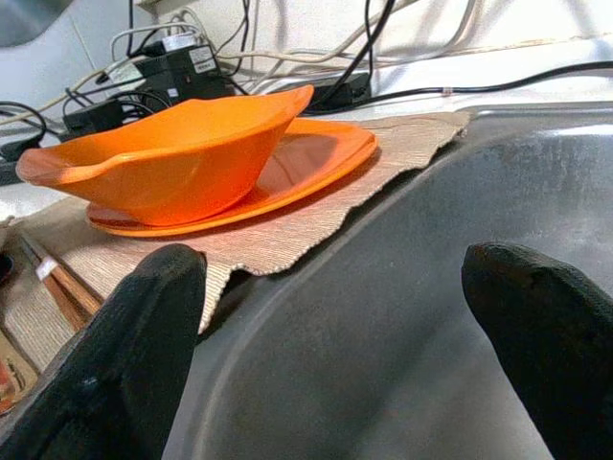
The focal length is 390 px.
<question>What is the direct line distance between the woven mat at x=286, y=236 and the point at x=407, y=197? (Unit: centimeters) Reply in plain English.</question>
<answer>Best guess: 8.8 centimeters.</answer>
<question>Say which is nearer to the lens: the woven mat at x=286, y=236 or the point at x=160, y=105. Reply in plain English.</question>
<answer>I'd say the woven mat at x=286, y=236.</answer>
<question>Give me the depth of the point at x=220, y=356. (Unit: centimeters) Reply in plain English.</question>
<answer>Roughly 14.6 centimeters from the viewpoint.</answer>
<question>Where along the depth axis is the point at x=272, y=308, counting from the camera? (Unit: centimeters) Reply in plain English.</question>
<answer>Maybe 16.8 centimeters.</answer>
<question>Guess how far the point at x=419, y=415 is from the lens. (Unit: centimeters) Reply in plain English.</question>
<answer>Roughly 27.1 centimeters from the viewpoint.</answer>
<question>Compute the depth of the point at x=385, y=166 in camera coordinates. (Unit: centimeters) Reply in plain English.</question>
<answer>Looks like 25.1 centimeters.</answer>
